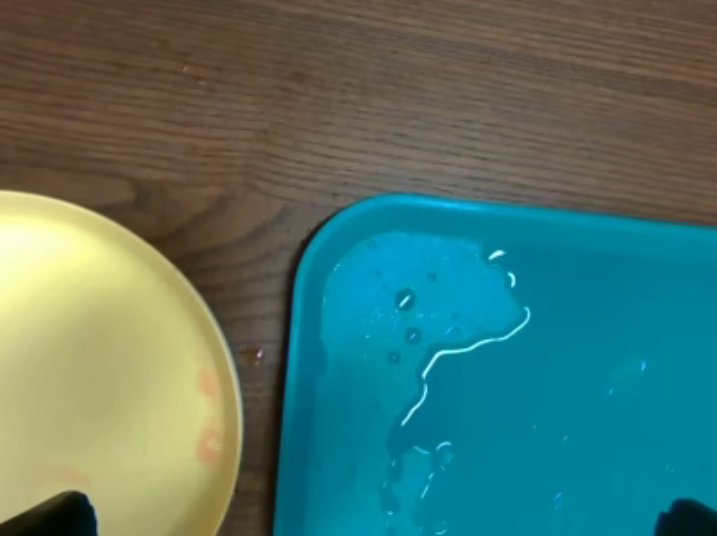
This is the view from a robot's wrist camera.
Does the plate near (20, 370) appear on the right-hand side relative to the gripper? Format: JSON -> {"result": false}
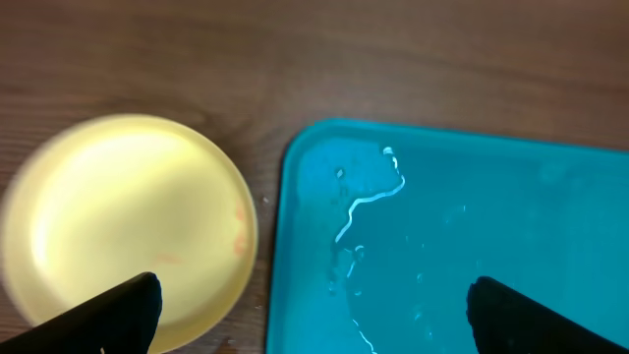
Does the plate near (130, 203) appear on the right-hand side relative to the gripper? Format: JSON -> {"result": false}
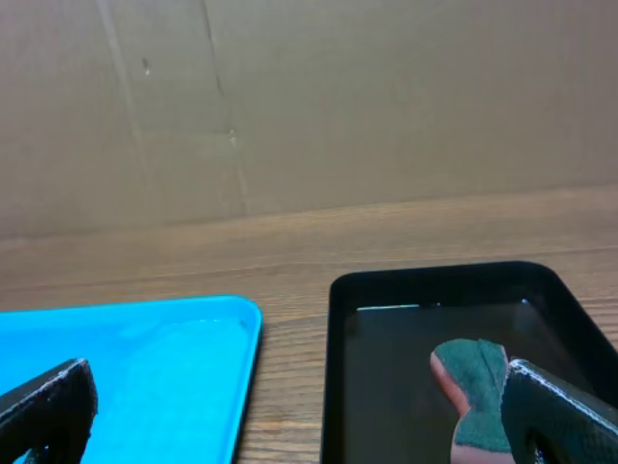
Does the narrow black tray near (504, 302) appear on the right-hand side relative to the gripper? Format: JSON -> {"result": true}
